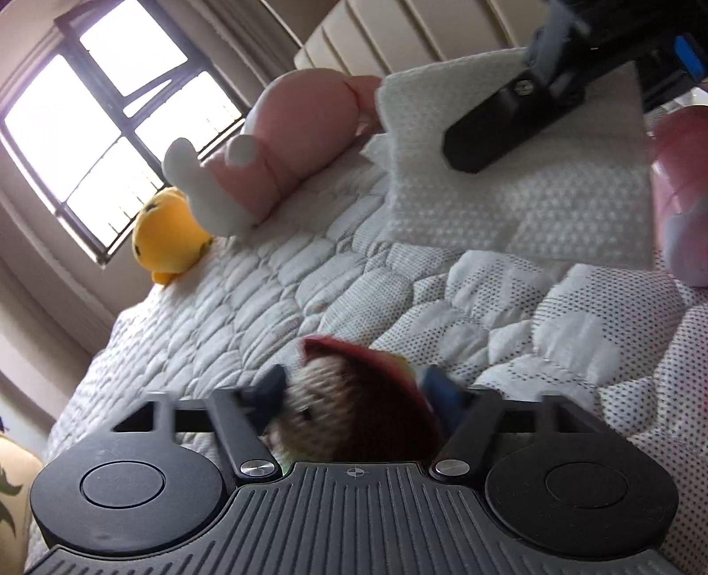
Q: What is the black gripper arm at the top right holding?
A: It is holding a piece of white cloth.
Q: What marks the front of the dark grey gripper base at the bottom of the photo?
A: It has a row of narrow vertical ridges.
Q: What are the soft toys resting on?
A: A bed
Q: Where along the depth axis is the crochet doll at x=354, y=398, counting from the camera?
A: About 0.108 m.
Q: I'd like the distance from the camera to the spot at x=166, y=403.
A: About 0.081 m.
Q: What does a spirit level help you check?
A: Whether a surface is level
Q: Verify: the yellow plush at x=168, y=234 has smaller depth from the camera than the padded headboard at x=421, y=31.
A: Nope.
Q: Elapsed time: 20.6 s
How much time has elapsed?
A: The elapsed time is 20.6 s.
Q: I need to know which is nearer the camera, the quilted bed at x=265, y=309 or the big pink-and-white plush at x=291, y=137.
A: The quilted bed.
